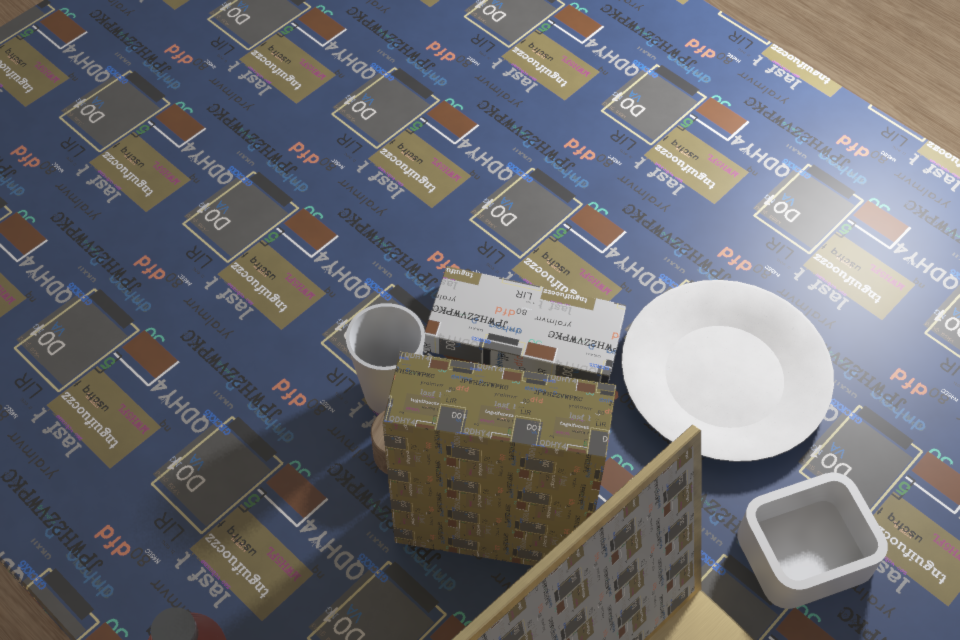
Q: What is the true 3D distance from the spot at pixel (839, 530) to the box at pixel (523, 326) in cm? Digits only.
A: 32.2
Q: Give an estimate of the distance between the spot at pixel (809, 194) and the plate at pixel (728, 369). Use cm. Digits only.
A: 22.9
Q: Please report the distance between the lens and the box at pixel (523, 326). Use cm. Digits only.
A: 117.9
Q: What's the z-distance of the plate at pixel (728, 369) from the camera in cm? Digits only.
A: 118.5
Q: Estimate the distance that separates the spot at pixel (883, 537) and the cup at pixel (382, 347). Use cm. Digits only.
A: 44.7
